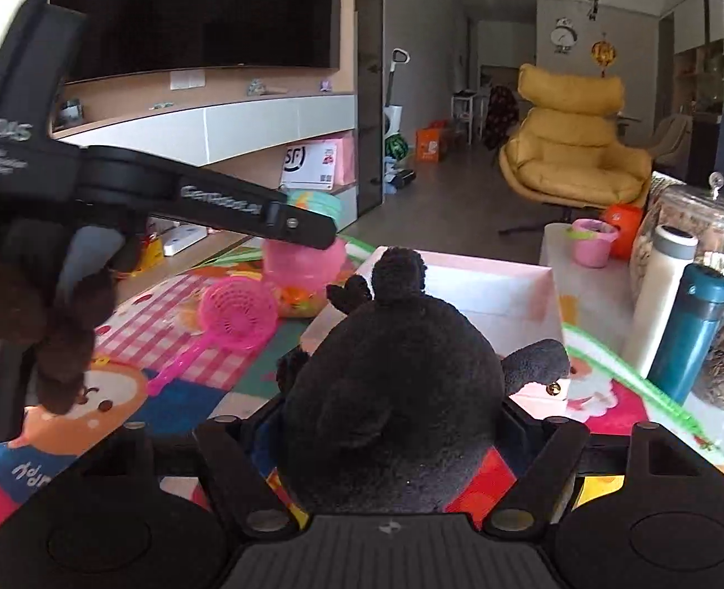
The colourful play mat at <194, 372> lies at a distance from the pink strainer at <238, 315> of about 2.8 inches.
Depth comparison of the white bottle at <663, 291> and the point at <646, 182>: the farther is the point at <646, 182>.
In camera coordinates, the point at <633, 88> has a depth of 151.4 inches.
